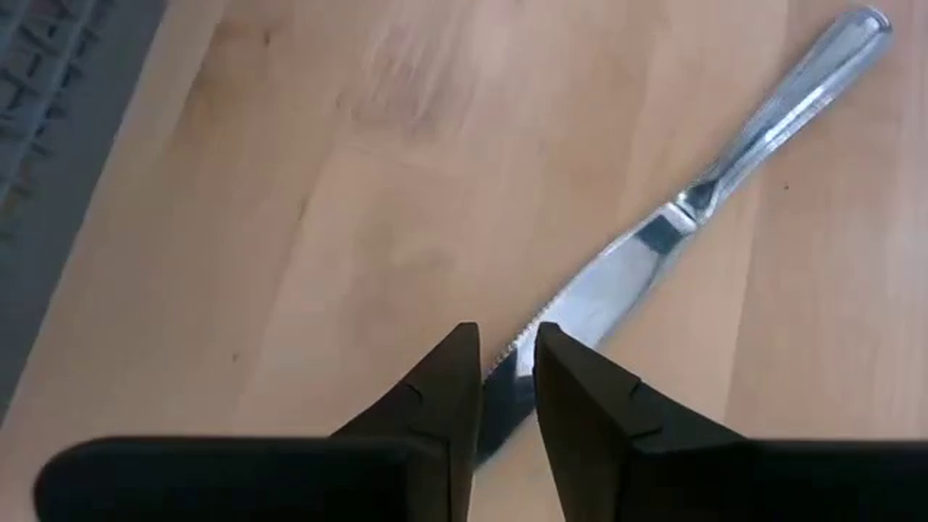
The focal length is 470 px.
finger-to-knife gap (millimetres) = 43
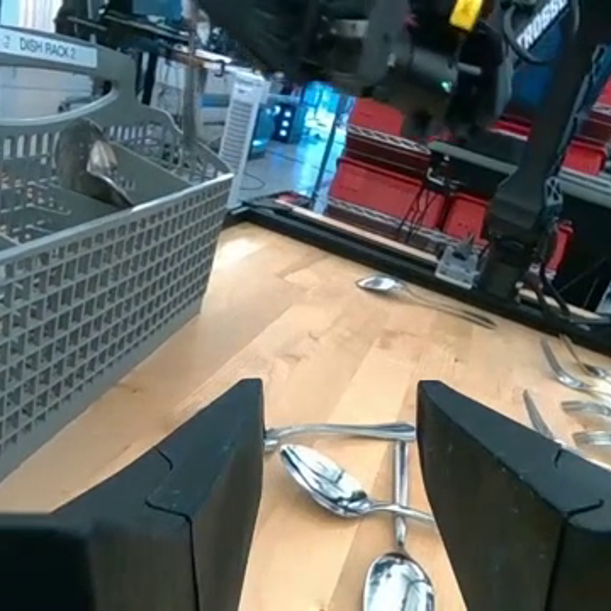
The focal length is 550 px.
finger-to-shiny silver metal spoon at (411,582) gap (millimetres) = 213
